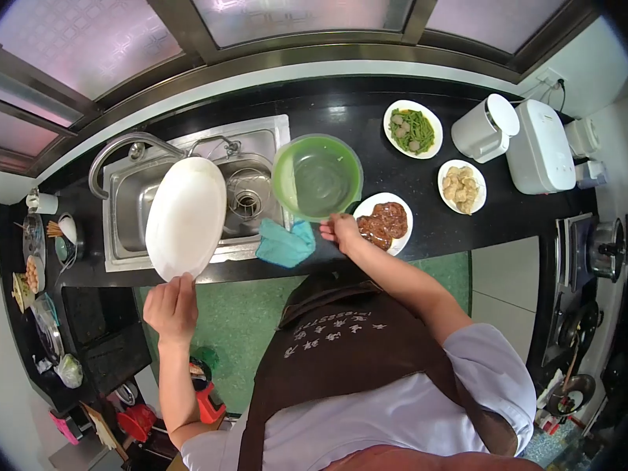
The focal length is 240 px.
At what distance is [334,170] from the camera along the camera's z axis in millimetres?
697

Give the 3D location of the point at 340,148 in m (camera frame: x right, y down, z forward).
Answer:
(0.079, -0.255, 0.674)

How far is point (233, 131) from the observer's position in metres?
0.71

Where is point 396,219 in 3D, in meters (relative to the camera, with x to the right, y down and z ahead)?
(0.241, -0.046, 0.680)

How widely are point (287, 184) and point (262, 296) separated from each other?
0.98 metres

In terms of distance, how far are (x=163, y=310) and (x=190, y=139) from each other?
2.068 ft

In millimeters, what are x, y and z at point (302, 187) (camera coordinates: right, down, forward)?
(-34, -139, 701)

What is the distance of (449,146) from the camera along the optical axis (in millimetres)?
706

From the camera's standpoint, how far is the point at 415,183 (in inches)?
27.46

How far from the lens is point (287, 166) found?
683 millimetres

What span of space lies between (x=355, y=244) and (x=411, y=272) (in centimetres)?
13.9

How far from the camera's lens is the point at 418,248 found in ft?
2.28

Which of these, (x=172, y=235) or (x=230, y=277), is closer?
(x=172, y=235)

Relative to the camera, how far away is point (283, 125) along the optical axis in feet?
2.27

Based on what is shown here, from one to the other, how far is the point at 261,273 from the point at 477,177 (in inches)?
31.32

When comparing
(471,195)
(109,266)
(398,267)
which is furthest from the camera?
(109,266)

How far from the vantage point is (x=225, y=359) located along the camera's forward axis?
55.40 inches

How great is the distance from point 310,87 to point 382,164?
33.5 cm

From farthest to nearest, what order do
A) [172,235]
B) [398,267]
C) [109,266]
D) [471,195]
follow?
1. [109,266]
2. [471,195]
3. [398,267]
4. [172,235]

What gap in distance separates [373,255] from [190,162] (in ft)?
1.27

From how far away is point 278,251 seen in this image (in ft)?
2.21

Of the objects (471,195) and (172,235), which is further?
(471,195)

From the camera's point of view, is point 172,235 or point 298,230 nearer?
point 172,235
